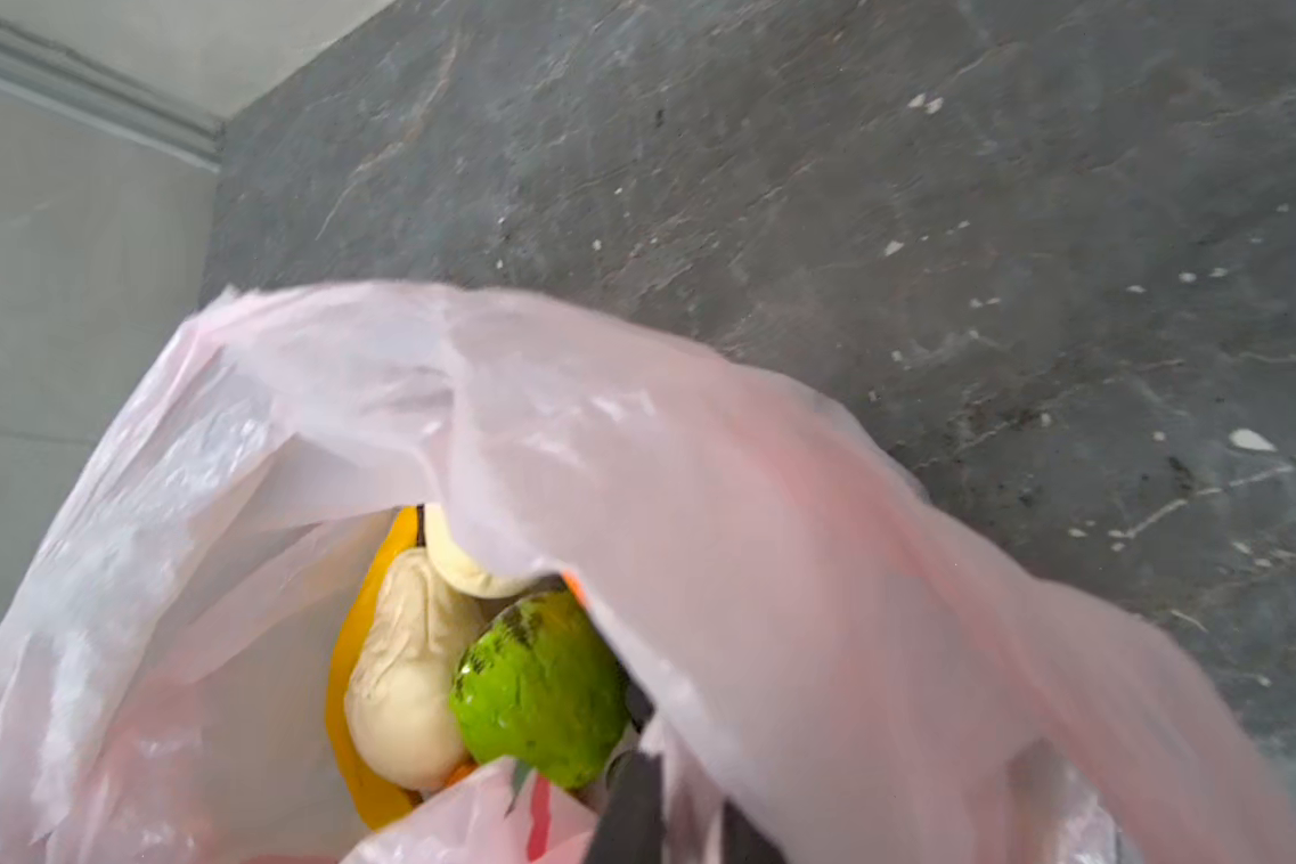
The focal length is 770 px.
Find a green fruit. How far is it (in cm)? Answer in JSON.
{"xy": [539, 683], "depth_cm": 26.9}
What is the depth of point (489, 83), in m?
0.46
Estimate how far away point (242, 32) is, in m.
0.63
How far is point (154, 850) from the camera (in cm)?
24.4
